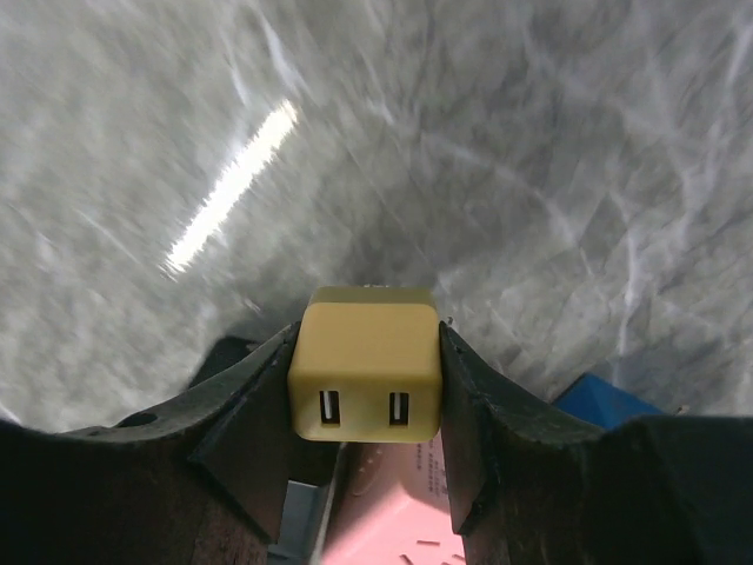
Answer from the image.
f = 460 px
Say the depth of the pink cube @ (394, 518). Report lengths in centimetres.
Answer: 14.9 centimetres
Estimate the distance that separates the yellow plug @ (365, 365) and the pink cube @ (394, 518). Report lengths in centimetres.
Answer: 6.9 centimetres
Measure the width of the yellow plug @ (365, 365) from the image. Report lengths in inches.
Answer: 1.4 inches
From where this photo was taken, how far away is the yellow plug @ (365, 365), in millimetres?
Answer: 111 millimetres
